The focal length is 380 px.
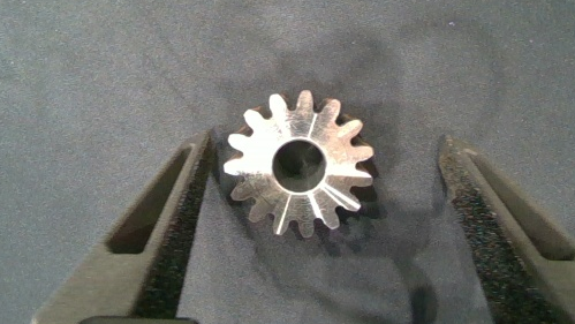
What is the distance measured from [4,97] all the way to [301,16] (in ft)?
0.345

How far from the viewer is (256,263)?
0.139m

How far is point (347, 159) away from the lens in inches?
4.11

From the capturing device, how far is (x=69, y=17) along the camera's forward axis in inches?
4.84

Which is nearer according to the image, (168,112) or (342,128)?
(342,128)

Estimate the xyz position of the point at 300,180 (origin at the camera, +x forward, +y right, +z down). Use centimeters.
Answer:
(11.6, 0.4, 0.6)

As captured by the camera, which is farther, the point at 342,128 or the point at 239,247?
the point at 239,247

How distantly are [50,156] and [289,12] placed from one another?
0.097 metres

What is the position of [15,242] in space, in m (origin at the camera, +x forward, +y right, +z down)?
(0.139, -0.100, 0.030)

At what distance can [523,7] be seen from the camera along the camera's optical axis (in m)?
0.119

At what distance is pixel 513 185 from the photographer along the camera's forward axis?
9.6cm

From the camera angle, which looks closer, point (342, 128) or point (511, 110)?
point (342, 128)

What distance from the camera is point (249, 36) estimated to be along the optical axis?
0.403 ft

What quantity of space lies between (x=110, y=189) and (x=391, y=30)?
0.112 metres

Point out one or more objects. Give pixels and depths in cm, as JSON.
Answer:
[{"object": "toothed steel gear", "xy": [300, 165], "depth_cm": 11.9}]

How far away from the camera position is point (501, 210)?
0.283 ft

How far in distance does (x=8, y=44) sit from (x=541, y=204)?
19.2cm

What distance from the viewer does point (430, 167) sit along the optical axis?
0.426ft
